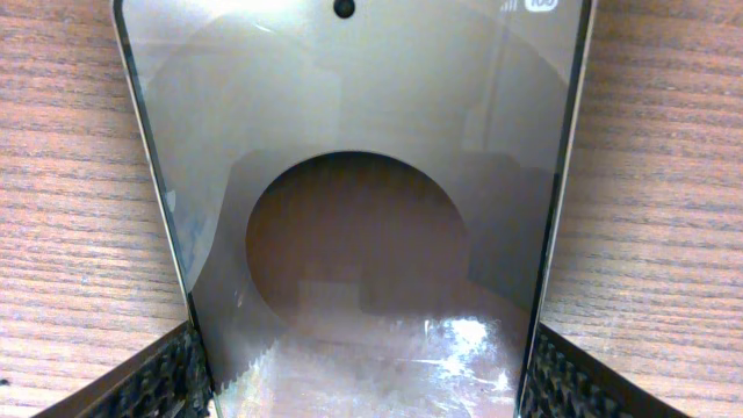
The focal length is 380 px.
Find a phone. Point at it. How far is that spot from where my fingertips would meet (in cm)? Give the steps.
Where the fingertips would meet: pixel (370, 343), depth ≈ 9.5 cm
Phone: pixel (356, 122), depth ≈ 6.7 cm
Forward = object depth − fingertip depth = 6.7 − 9.5 = -2.8 cm
Right of the fingertips ≈ -0.2 cm
Down from the fingertips ≈ -4.9 cm
Distance = √(forward² + right² + down²) = √((-2.8)² + (-0.2)² + (-4.9)²) = 5.6 cm
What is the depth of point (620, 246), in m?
0.08
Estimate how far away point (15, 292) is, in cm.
9.2
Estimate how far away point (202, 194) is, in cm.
7.3
